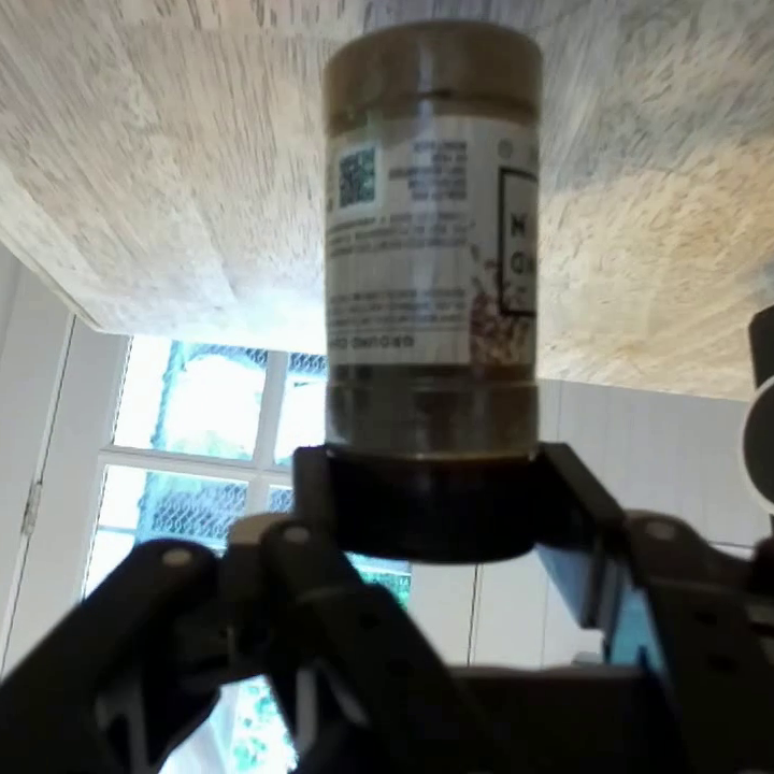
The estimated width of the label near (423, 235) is 4.1 centimeters.
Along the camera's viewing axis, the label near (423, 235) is 14.6 centimeters out.
